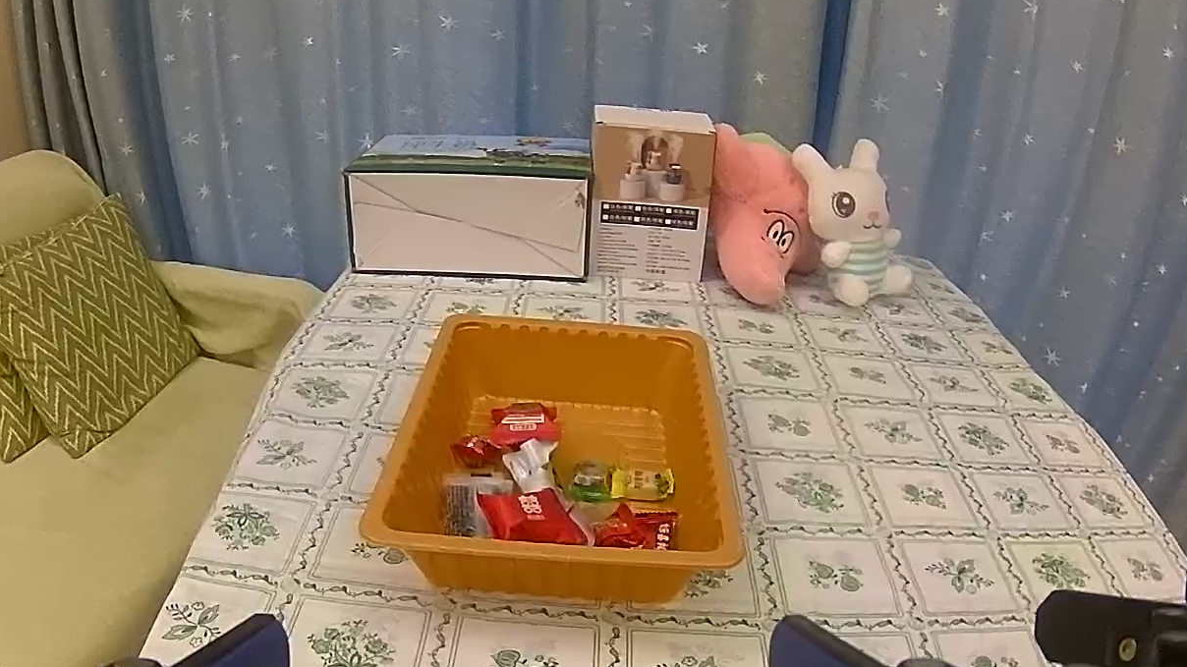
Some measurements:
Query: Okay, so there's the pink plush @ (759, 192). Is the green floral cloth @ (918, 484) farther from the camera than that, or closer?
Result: closer
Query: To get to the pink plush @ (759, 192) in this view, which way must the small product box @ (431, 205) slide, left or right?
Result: right
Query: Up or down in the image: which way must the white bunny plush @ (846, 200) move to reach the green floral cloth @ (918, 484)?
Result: down
